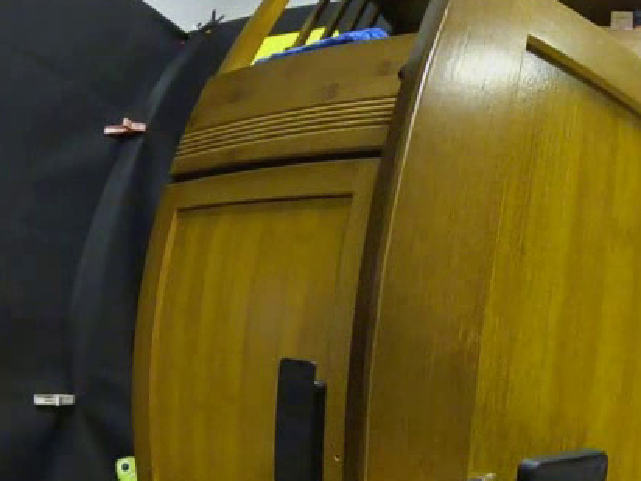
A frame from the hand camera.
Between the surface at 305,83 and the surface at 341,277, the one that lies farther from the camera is the surface at 305,83.
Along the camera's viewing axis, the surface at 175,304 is 486 mm out.
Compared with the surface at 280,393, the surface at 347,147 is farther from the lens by 72 mm.
